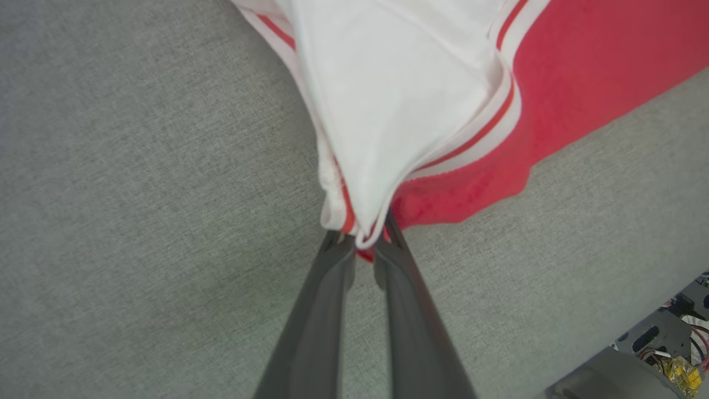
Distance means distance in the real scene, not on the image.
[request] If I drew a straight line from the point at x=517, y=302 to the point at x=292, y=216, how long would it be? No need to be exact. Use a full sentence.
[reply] In the real scene, the point at x=517, y=302 and the point at x=292, y=216 are separated by 12 centimetres, point to point.
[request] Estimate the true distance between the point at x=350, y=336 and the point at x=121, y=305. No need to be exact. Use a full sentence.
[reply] The distance separating the point at x=350, y=336 and the point at x=121, y=305 is roughly 11 centimetres.
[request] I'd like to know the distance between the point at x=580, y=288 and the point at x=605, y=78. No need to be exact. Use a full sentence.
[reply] Going straight from the point at x=580, y=288 to the point at x=605, y=78 covers 11 centimetres.
